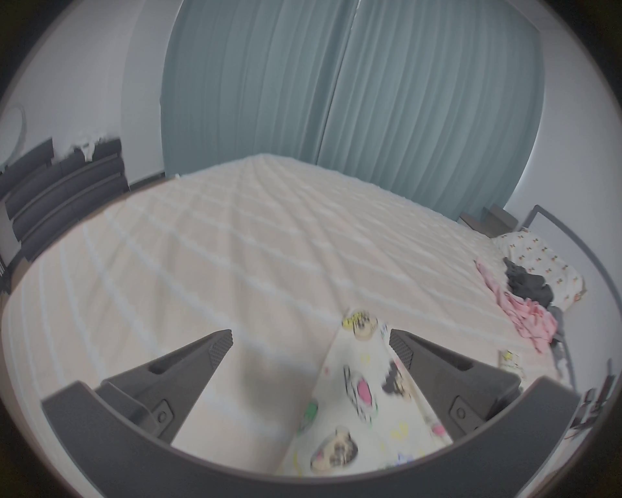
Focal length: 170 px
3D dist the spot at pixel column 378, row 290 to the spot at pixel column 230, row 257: 26 cm
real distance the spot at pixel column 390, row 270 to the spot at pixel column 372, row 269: 5 cm
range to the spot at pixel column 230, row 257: 26 cm
